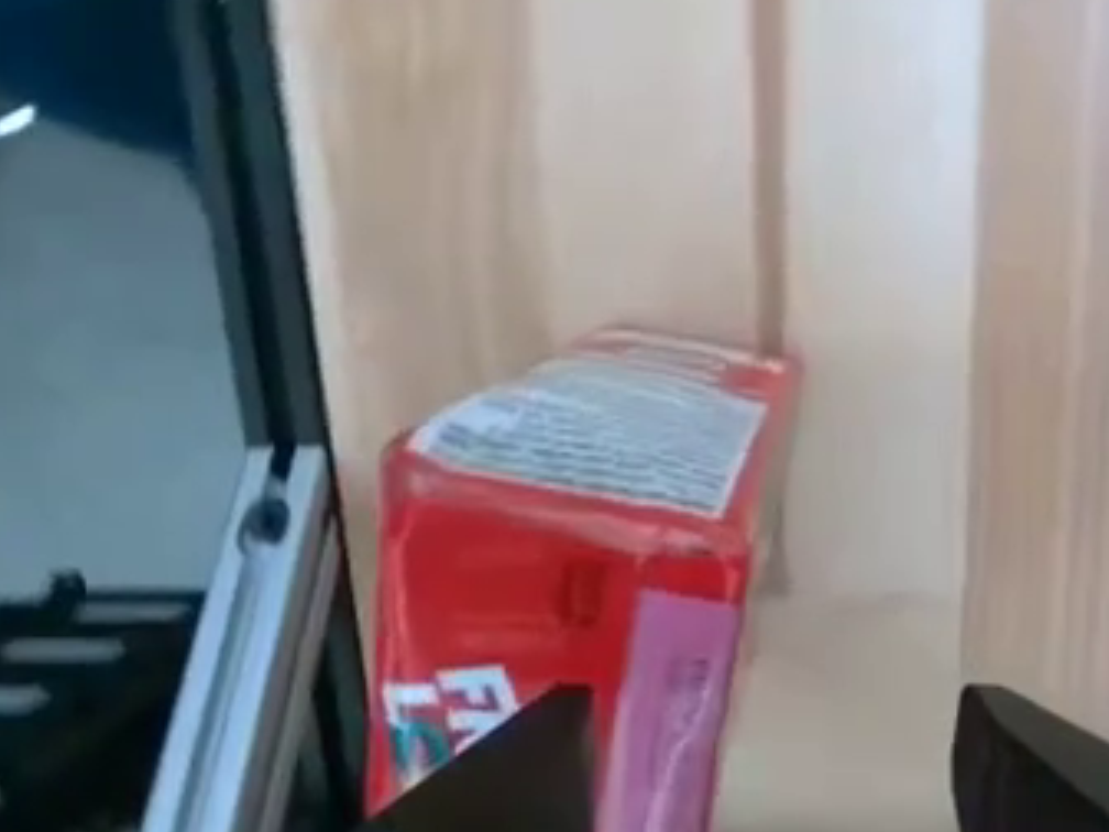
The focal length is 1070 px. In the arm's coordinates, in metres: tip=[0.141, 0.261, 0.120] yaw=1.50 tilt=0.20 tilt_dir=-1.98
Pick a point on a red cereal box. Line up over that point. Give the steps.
Red cereal box: pixel (569, 612)
Going straight down, the gripper lands at: (828, 487)
Gap right in the image ≈ -0.024 m
Gap up in the image ≈ 0.009 m (measured in the arm's xy plane; from this camera angle, the point appears below the landing spot)
Image right, in the arm's axes = (cos(yaw), sin(yaw)) = (cos(1.50), sin(1.50)) = (0.071, 0.997)
Image up, in the arm's axes = (-sin(yaw), cos(yaw)) = (-0.997, 0.071)
Move = gap right × image right + gap up × image up = -0.024 × (0.071, 0.997) + 0.009 × (-0.997, 0.071) = (-0.011, -0.023) m
Target = tip + move = (0.141, 0.261) + (-0.011, -0.023) = (0.130, 0.238) m
Distance to move = √((-0.011)² + (-0.023)²) = 0.025 m
Already lined up (within 0.02 m)? 0.025 ≥ 0.02, so no
